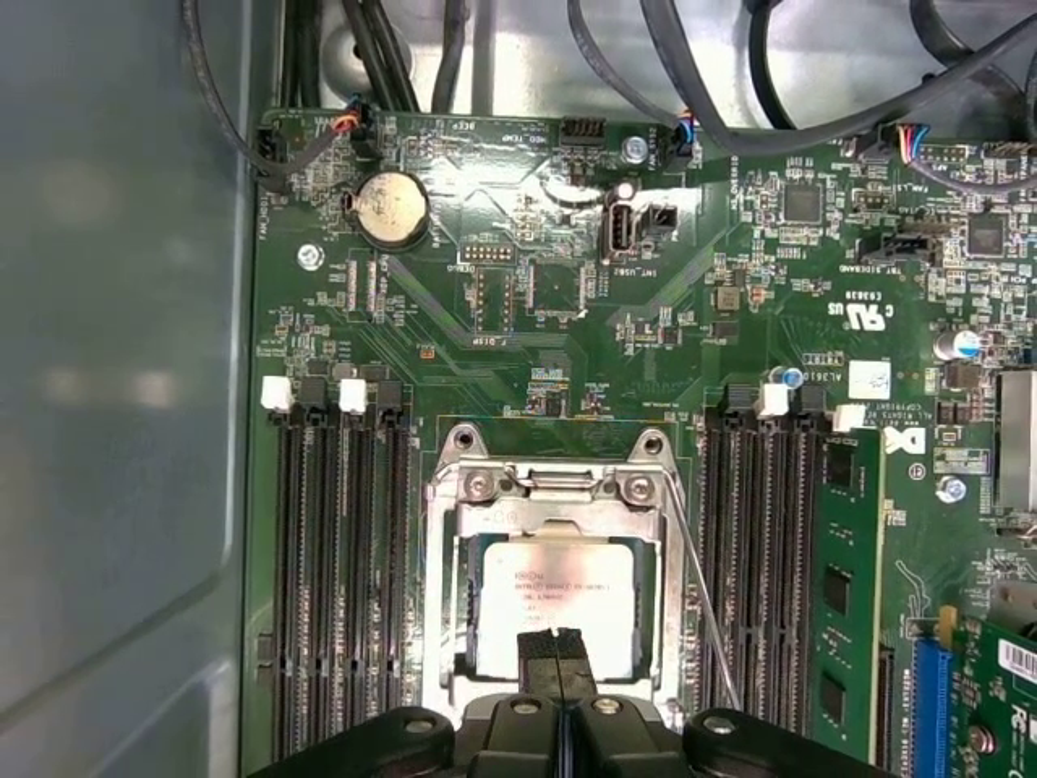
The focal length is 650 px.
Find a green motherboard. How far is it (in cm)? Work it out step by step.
Position in the image: (520, 290)
Endpoints: (250, 442), (997, 448)
Span in pixels = √((997 − 250)² + (448 − 442)²) = 747 px
Real span ≈ 22.5 cm
Depth = focal length × real span / span in pixels = 650 × 22.5 / 747 = 19.6 cm
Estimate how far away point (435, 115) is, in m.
0.19
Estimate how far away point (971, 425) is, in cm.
19.5
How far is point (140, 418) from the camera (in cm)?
13.4
